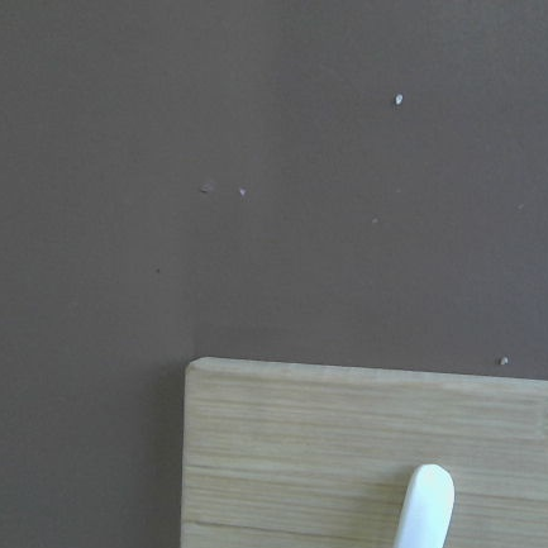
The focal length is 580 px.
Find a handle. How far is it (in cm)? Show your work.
Location: (430, 492)
Edge pixels: (396, 533), (442, 544)
Size in the image = √((442 - 396)² + (544 - 533)²) = 47 px
Physical size ≈ 1.6 cm
Depth = focal length × physical size / size in the image = 580 × 1.6 / 47 = 19.7 cm
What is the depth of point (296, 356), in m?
0.241
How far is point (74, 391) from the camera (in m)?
0.256
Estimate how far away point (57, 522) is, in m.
0.261
